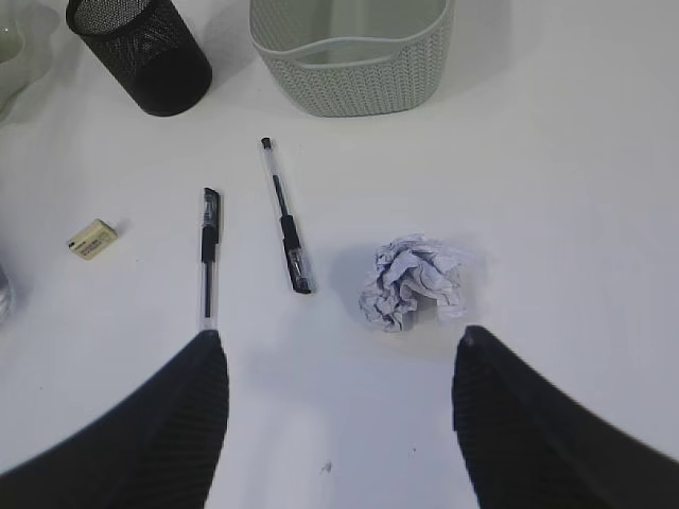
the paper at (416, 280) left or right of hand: Right
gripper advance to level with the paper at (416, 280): 18.8 cm
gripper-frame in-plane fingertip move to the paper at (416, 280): Right 5.4 cm and down 9.1 cm
